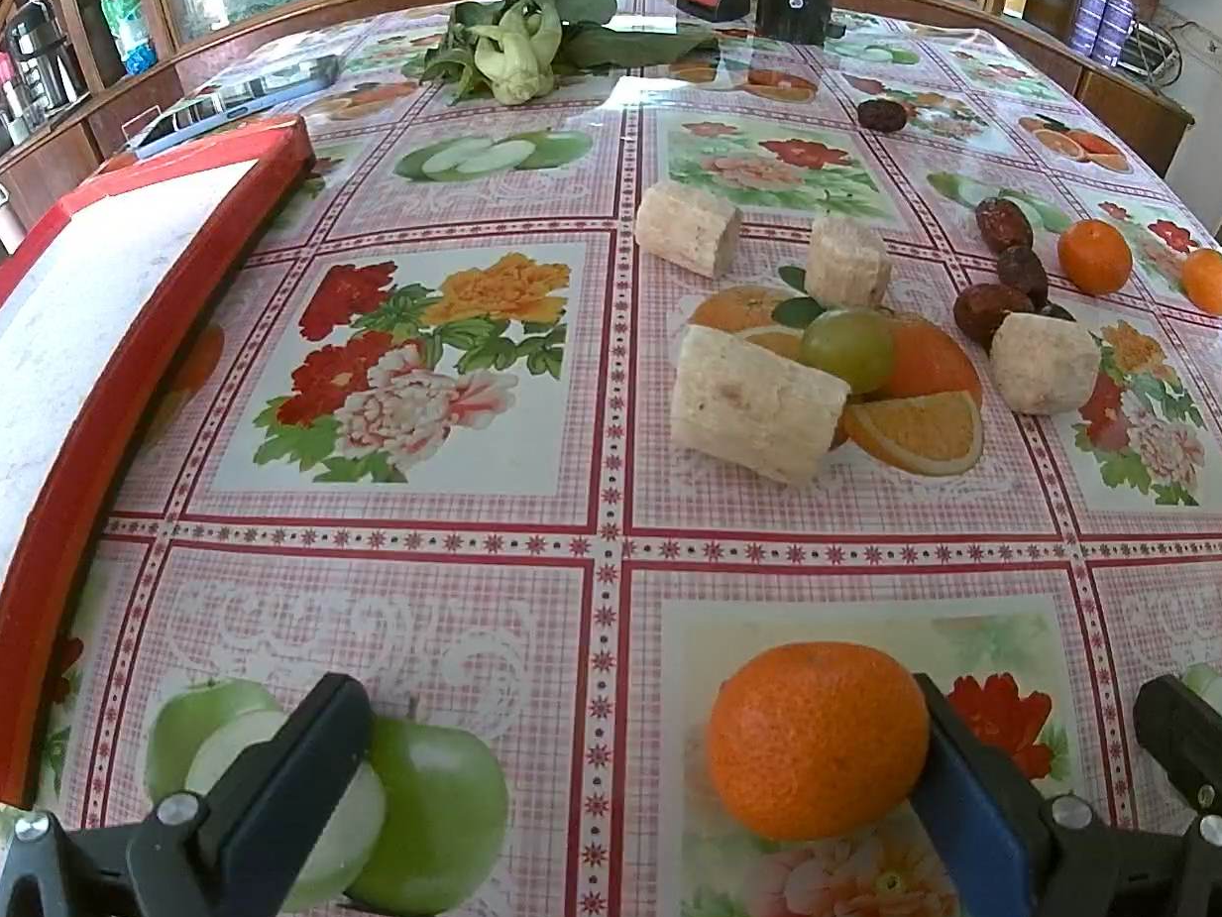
If pixel rows were numbered from the bottom of the photo upward, which of the pale banana chunk at pixel (744,404) or the orange at pixel (817,740) would sit on a lower-numbered row?

The orange

If y grows downward from the top of the photo, does the orange at pixel (817,740) have a bigger y than the green grape at pixel (843,341)?

Yes

A shout from the camera bounces off each object. Which of the orange at pixel (817,740) or the pale banana chunk at pixel (744,404) sends its echo back quicker?

The orange

If the orange at pixel (817,740) were pushed a little toward the right edge of the frame, would it get farther from the centre?

Yes

